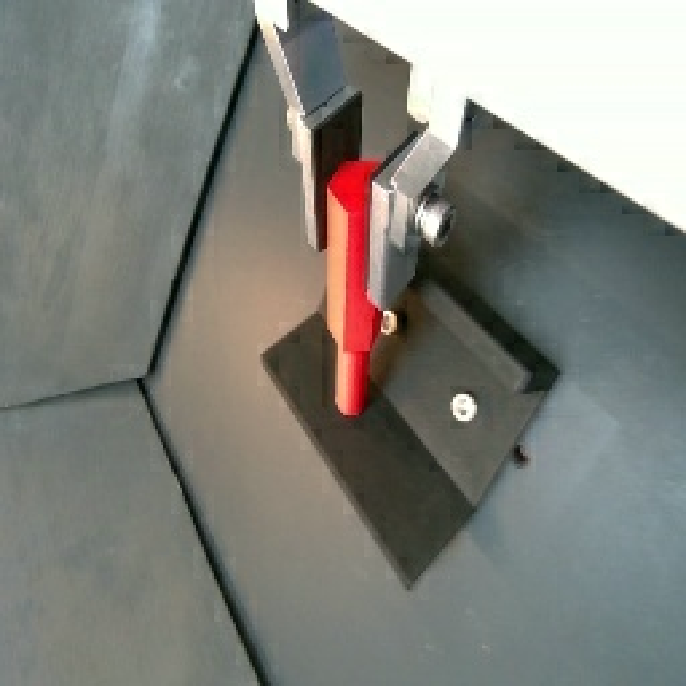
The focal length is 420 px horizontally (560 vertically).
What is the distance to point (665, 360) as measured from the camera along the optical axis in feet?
0.488

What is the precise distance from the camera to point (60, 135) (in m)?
0.323

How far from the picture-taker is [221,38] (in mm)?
298

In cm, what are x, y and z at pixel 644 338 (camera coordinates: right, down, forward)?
(11.4, -0.1, 15.3)

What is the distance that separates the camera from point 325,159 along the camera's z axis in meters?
0.139

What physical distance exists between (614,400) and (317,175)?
0.421ft

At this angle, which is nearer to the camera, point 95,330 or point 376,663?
point 376,663

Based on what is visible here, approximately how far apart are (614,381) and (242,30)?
284 mm

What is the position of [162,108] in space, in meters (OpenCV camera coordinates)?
(-0.131, -0.133, 0.314)

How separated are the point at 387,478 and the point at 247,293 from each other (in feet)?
0.516

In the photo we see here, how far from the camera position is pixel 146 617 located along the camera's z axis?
29.8cm

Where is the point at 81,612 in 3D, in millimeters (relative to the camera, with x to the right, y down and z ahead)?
(-186, 149, 304)

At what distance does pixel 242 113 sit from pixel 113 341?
7.54 inches

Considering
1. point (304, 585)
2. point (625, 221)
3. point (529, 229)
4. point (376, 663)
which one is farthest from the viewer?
point (304, 585)

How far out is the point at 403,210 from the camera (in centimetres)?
11.5

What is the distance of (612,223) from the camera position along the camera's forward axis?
0.525 ft

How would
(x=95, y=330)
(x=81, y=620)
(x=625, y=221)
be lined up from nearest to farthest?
(x=625, y=221), (x=81, y=620), (x=95, y=330)

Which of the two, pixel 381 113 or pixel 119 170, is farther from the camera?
pixel 119 170

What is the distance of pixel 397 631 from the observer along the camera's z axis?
216mm

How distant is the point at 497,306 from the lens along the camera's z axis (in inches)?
7.40

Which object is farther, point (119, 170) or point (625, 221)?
point (119, 170)

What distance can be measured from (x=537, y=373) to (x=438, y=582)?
0.333ft

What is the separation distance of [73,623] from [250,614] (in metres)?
0.132
